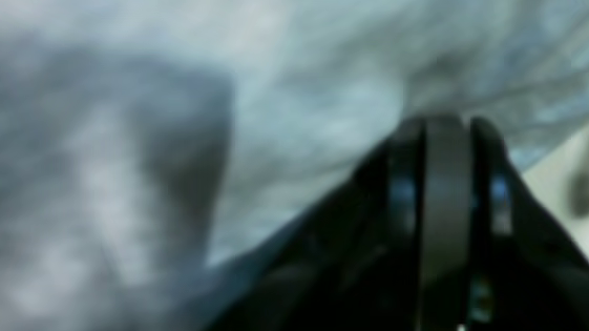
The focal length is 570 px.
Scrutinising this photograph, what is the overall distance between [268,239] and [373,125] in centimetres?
3.1

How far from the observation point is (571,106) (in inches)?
5.27

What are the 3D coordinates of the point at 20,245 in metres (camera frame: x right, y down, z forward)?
(-0.043, 0.013, 0.107)

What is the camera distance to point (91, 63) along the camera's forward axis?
0.101 metres

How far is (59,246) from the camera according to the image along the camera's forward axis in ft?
0.357

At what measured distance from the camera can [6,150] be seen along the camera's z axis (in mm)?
101

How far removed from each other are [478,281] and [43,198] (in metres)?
0.072

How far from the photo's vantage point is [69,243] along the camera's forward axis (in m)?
0.109

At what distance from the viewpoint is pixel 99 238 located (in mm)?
110

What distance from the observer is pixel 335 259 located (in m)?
0.085

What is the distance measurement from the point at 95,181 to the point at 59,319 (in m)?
0.026

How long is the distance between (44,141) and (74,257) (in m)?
0.021

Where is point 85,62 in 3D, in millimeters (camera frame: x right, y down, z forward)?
(-31, -16, 100)

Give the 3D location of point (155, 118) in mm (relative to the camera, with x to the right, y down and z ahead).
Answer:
(-22, -8, 106)

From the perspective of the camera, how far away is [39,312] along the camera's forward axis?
11.1 centimetres

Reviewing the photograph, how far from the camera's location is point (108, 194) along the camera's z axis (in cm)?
10.8

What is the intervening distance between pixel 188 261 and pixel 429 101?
5.8 centimetres
